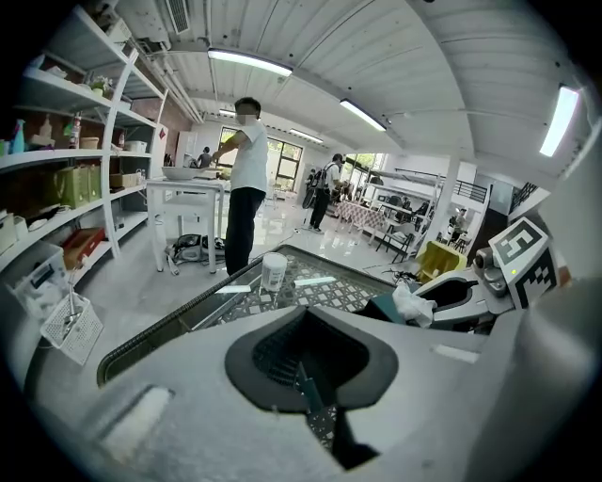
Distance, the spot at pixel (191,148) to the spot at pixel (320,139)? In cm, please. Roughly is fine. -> 406cm
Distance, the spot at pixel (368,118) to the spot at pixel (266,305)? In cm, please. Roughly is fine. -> 331cm
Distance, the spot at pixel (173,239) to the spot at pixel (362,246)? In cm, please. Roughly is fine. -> 326cm
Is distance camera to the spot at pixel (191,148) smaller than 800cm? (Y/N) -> Y
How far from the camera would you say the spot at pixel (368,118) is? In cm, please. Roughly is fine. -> 210cm
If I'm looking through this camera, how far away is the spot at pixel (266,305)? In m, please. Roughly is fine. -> 0.29m
